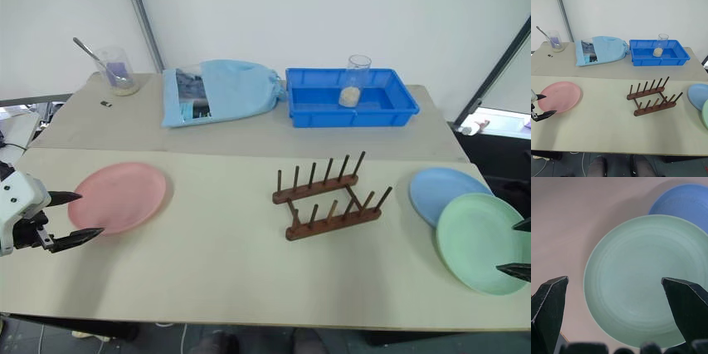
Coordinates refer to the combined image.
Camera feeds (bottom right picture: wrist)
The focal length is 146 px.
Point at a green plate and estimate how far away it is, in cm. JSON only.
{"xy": [654, 280], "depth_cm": 23.6}
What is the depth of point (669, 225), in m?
0.202
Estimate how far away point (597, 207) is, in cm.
23.5
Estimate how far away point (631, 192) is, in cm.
24.8
